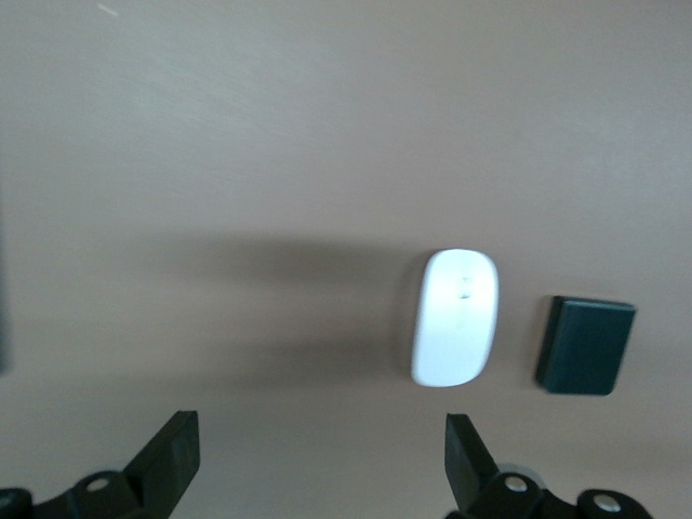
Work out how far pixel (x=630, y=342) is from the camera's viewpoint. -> Around 376 mm.
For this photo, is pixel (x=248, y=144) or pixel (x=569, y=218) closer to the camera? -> Pixel (x=248, y=144).
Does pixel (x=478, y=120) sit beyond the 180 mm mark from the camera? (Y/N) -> Y.
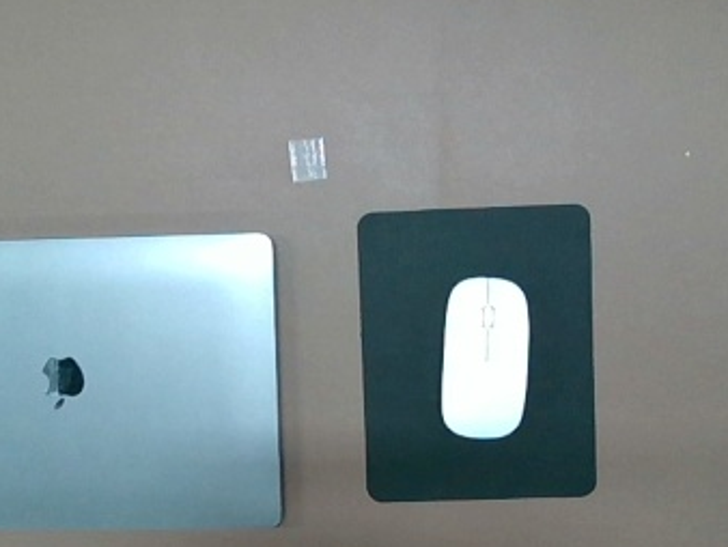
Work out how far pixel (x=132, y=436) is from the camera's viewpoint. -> Around 589 mm.
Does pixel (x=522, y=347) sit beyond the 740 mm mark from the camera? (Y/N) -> N.
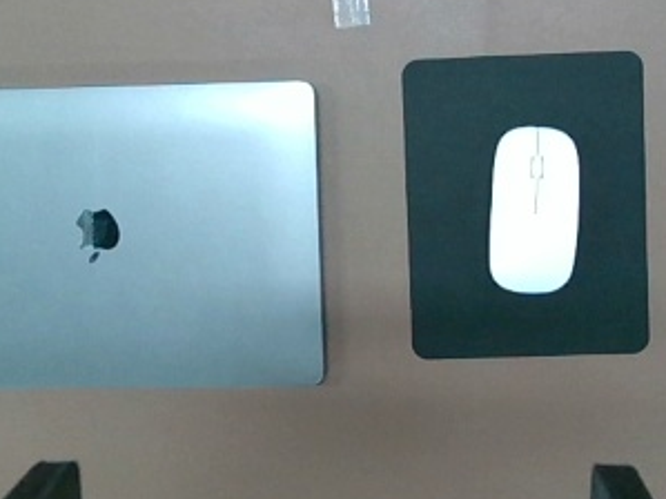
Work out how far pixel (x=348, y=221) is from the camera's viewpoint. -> Around 601 mm.
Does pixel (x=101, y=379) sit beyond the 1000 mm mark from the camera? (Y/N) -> N.
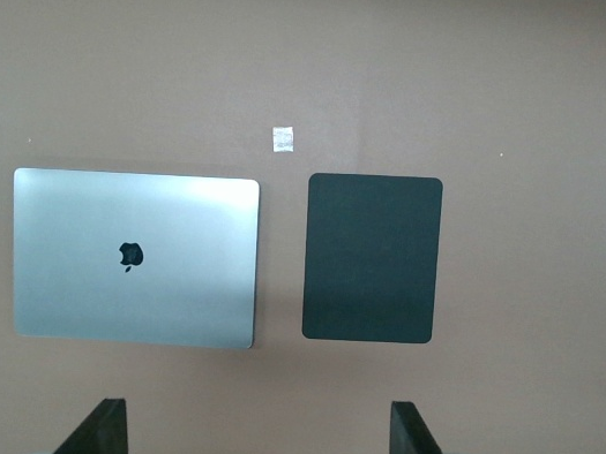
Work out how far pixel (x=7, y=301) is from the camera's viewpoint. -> Around 555 mm.
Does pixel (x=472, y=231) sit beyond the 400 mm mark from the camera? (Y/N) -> Y.
